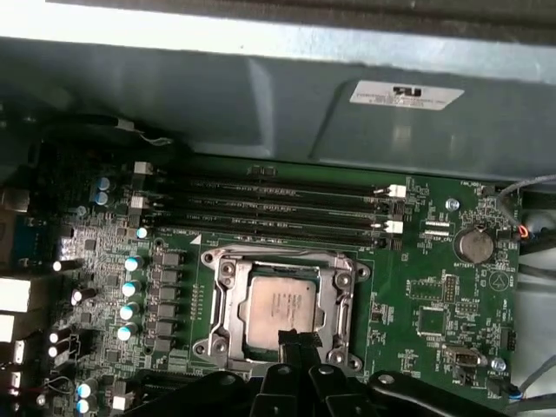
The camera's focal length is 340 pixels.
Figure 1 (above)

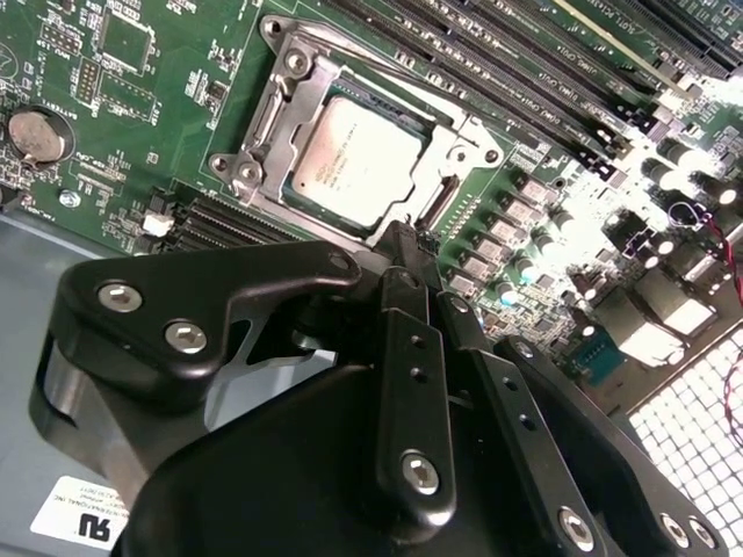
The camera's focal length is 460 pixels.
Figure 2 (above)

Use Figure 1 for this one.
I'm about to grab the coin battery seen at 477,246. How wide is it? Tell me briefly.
I'd say 0.9 in.
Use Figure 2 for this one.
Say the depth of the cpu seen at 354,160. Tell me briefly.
It's about 7.0 in away.
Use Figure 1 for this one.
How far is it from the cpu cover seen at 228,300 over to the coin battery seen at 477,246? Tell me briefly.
~6.0 in
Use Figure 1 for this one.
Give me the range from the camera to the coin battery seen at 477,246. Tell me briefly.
Depth: 8.0 in.
